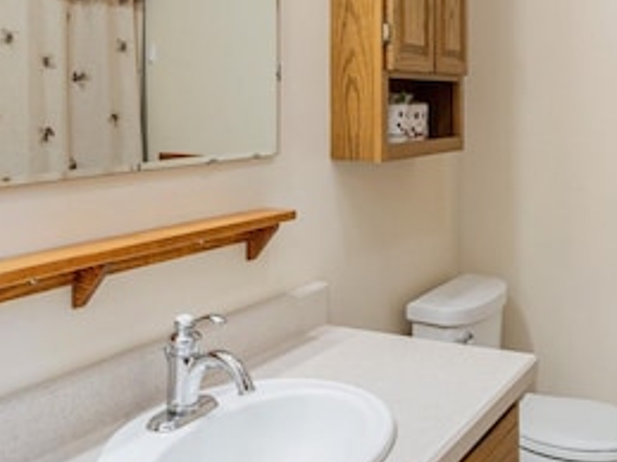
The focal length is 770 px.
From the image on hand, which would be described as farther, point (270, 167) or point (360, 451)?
point (270, 167)

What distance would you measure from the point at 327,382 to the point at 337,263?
535mm

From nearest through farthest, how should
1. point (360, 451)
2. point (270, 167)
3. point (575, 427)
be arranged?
1. point (360, 451)
2. point (270, 167)
3. point (575, 427)

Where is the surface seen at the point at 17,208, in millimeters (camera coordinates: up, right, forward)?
(40, -409, 1172)

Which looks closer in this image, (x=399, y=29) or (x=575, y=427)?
(x=399, y=29)

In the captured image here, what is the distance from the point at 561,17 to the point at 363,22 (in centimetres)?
83

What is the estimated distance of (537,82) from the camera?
7.42 feet

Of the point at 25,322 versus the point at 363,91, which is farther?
the point at 363,91

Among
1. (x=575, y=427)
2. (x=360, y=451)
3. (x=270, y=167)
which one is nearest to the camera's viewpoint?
(x=360, y=451)

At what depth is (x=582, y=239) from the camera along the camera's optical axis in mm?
2268

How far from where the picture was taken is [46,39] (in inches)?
46.0

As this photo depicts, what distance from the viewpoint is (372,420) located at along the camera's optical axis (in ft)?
4.00

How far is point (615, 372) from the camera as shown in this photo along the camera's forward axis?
2.28 m

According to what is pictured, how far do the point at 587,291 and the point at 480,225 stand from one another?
39 cm

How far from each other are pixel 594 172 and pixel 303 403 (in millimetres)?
1302

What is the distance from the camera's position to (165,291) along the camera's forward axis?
1.41m

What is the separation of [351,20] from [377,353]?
2.38ft

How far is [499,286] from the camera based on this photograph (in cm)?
228

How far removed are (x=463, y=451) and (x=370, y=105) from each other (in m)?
0.79

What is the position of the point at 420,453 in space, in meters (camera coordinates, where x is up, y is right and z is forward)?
(-0.30, 0.16, 1.12)

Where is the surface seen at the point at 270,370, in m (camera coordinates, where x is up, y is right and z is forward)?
(-0.25, -0.06, 1.49)

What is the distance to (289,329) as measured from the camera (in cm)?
164

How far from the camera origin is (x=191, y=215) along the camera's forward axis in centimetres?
146
